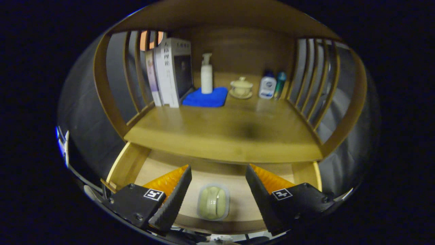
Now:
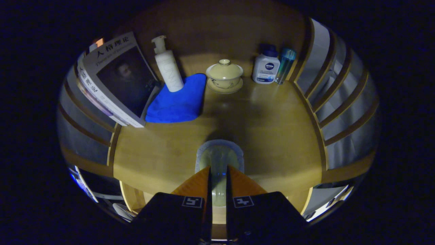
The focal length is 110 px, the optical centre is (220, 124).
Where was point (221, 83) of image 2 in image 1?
[238, 91]
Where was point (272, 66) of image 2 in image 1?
[271, 84]
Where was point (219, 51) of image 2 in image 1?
[238, 72]
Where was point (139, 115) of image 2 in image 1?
[179, 98]
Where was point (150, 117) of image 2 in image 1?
[188, 101]
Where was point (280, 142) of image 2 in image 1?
[276, 123]
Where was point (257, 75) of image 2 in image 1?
[261, 91]
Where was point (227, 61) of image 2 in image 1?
[244, 78]
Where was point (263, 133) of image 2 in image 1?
[264, 118]
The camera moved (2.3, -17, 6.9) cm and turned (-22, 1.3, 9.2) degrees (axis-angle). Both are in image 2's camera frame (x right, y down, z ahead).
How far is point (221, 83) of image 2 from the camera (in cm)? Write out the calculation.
In image 1: (238, 91)
Lens distortion: too large to triangulate
Estimated depth ≈ 22.1 cm
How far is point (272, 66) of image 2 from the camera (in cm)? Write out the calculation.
In image 1: (271, 84)
Lens distortion: too large to triangulate
Estimated depth ≈ 20.4 cm
